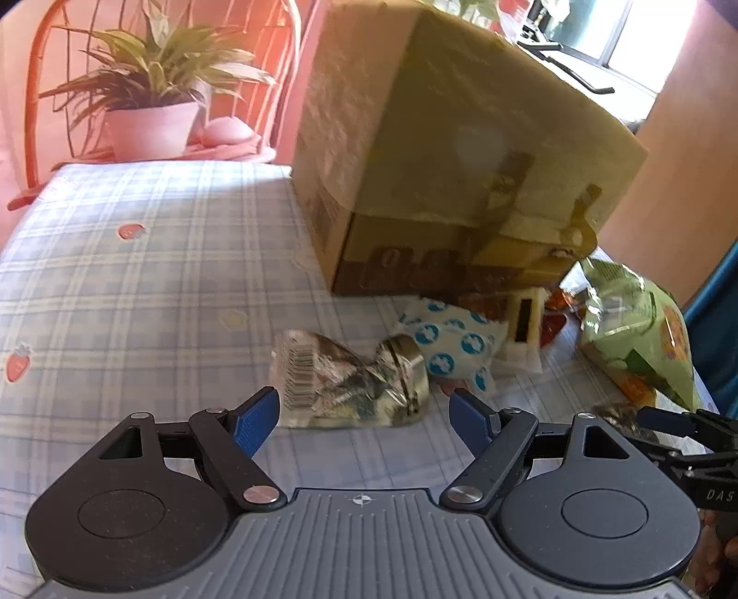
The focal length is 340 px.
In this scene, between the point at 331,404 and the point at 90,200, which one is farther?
the point at 90,200

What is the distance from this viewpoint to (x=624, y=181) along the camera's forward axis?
24.2cm

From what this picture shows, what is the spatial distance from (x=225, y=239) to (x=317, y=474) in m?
0.200

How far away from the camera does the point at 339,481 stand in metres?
0.172

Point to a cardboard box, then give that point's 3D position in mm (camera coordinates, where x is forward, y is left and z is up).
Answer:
(442, 152), at (184, -47, 93)

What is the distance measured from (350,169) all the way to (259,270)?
0.360 ft

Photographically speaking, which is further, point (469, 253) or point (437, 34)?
point (469, 253)

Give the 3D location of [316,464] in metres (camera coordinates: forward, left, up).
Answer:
(0.174, 0.025, -0.083)

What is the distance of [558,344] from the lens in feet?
0.971

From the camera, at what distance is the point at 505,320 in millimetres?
256

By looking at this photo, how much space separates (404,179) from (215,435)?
0.556 ft

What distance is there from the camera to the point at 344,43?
0.189 m

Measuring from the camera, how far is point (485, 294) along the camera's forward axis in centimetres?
29.7

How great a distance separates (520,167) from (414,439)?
0.193 meters

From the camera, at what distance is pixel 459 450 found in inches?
8.07

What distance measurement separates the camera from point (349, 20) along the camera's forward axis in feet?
0.582

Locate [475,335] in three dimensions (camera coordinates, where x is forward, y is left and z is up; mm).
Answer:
(218, -75, -16)

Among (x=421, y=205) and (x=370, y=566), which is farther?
(x=421, y=205)
